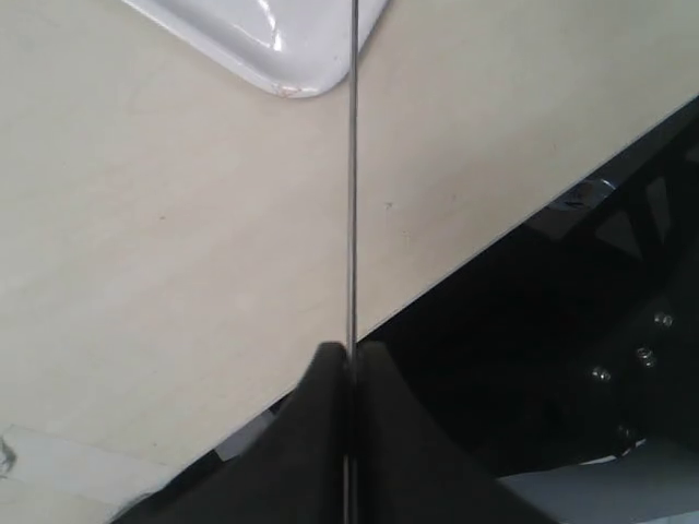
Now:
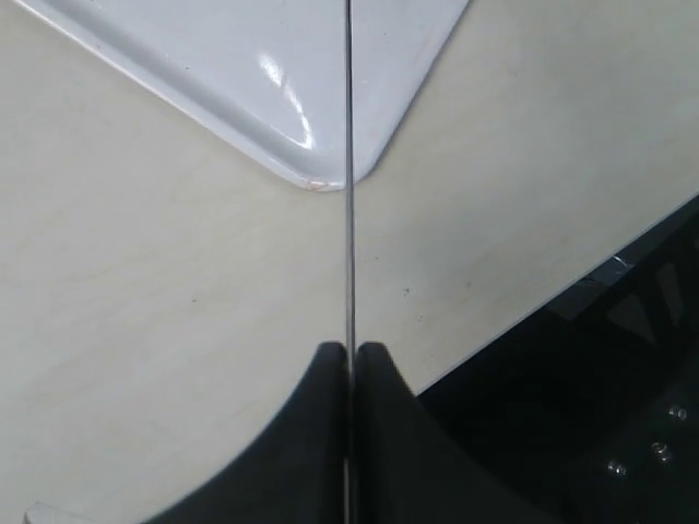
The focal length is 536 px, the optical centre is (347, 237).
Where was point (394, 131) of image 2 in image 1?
[371, 30]
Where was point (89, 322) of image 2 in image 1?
[50, 243]
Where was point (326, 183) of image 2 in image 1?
[298, 89]
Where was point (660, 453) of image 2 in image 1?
[644, 358]
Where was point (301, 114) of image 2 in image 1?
[268, 11]
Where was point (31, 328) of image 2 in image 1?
out of view
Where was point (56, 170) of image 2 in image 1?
out of view
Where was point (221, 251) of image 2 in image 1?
[188, 165]
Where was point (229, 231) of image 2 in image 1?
[196, 144]
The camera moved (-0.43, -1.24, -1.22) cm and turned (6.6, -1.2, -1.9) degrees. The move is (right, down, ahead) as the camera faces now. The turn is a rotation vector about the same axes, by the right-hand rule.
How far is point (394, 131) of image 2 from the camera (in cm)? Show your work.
Match in image 1: (371, 30)
Lens distortion: small
Without the rotation = (371, 30) rotated by (-6.6, 1.2, 1.9) degrees = (387, 99)
Shift in y = 99 − 131 = -32 px
Pixels from centre = 99 − 237 = -138 px
Depth = (focal length × move down − pixels from centre × move ahead) ÷ shift = (536 × (-1.24) − (-138) × (-1.22)) ÷ (-32) = (-664.64 − 168.36) ÷ (-32) = -833 ÷ (-32) = 26.0 cm
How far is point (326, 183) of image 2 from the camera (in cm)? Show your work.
Match in image 1: (298, 89)
Lens distortion: small
Without the rotation = (298, 89) rotated by (-6.6, 1.2, 1.9) degrees = (314, 153)
Shift in y = 153 − 183 = -30 px
Pixels from centre = 153 − 237 = -84 px
Depth = (focal length × move down − pixels from centre × move ahead) ÷ shift = (536 × (-1.24) − (-84) × (-1.22)) ÷ (-30) = (-664.64 − 102.48) ÷ (-30) = -767.12 ÷ (-30) = 25.6 cm
